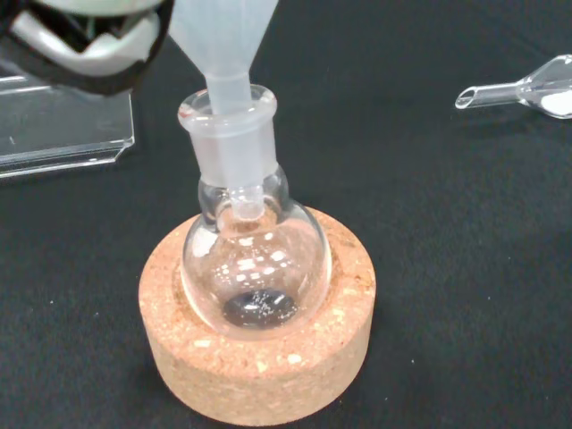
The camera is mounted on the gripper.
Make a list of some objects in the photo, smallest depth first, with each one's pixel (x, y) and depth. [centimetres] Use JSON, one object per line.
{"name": "cork ring stand", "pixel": [291, 377], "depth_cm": 15.6}
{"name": "round glass flask", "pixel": [256, 264], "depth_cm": 16.3}
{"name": "clear plastic tray", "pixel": [44, 128], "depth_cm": 30.4}
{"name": "glass weighing funnel", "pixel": [548, 90], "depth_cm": 31.4}

